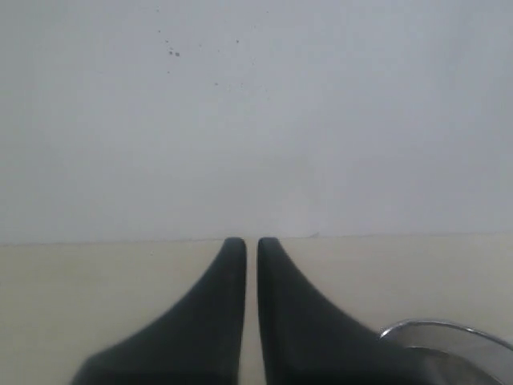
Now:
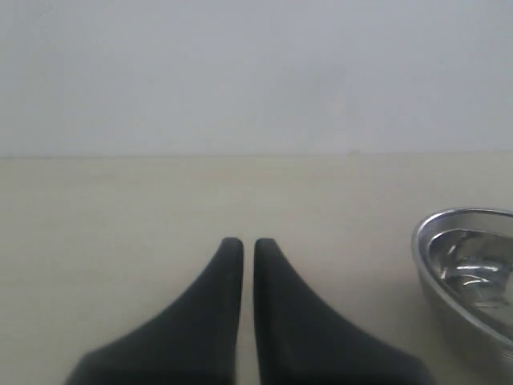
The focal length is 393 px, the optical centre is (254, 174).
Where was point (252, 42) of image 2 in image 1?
[219, 137]
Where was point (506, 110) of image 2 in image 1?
[454, 199]
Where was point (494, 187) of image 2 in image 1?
[445, 280]
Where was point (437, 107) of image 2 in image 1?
[392, 197]
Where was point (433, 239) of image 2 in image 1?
hidden
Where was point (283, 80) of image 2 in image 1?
[248, 171]
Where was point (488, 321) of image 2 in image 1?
out of view
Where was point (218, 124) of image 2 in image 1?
[183, 211]
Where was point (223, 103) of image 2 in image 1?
[188, 192]
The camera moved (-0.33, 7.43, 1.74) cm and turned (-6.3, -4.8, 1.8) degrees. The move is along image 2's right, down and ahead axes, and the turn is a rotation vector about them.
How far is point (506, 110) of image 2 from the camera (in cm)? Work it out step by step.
Same point in image 1: (454, 199)
Lens distortion: small
With the camera's turn undone = (454, 199) rotated by (6.3, 4.8, -1.8) degrees = (497, 149)
Parallax in y = 149 - 110 = 39 px
Pixels from centre = 149 - 174 = -25 px
Depth = (focal length * move down - pixels from centre * move ahead) / parallax = (393 * 7.43 - (-25) * 1.74) / 39 = (2919.99 - (-43.5)) / 39 = 2963.49 / 39 = 76.0 cm
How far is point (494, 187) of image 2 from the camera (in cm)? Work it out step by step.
Same point in image 1: (445, 280)
Lens distortion: small
With the camera's turn undone = (445, 280) rotated by (6.3, 4.8, -1.8) degrees = (485, 232)
Parallax in y = 232 - 187 = 45 px
Pixels from centre = 232 - 174 = 58 px
Depth = (focal length * move down - pixels from centre * move ahead) / parallax = (393 * 7.43 - 58 * 1.74) / 45 = (2919.99 - 100.92) / 45 = 2819.07 / 45 = 62.6 cm
